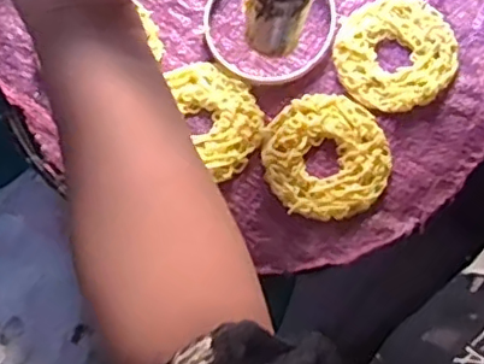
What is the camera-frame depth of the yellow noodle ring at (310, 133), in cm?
43.6
